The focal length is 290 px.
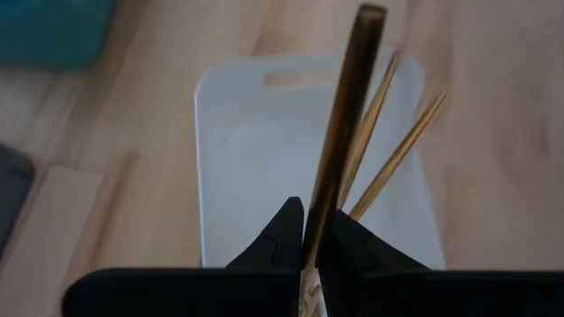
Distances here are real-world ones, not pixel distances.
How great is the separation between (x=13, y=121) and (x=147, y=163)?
117mm

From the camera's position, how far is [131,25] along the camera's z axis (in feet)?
0.882

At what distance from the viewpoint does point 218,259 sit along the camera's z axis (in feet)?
0.719

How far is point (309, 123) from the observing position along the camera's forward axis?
251mm

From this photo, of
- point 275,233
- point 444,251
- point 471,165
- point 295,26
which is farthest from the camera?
point 295,26

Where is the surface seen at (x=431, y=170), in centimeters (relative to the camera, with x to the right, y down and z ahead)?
(13.0, 1.0, 25.1)

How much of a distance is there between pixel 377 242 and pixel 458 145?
0.769 feet

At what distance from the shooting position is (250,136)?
0.244 m

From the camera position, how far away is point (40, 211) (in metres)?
0.221

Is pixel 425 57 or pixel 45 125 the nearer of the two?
pixel 45 125

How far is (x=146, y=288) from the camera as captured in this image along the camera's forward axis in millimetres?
34

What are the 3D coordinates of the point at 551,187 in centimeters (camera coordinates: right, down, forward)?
(24.1, 2.6, 25.5)

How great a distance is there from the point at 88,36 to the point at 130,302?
282 millimetres

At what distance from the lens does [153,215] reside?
0.226 m

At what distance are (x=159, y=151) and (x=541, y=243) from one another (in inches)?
12.98

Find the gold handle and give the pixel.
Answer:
[348, 115]

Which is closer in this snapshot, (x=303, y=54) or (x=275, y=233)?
(x=275, y=233)

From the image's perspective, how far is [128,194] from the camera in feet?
0.750
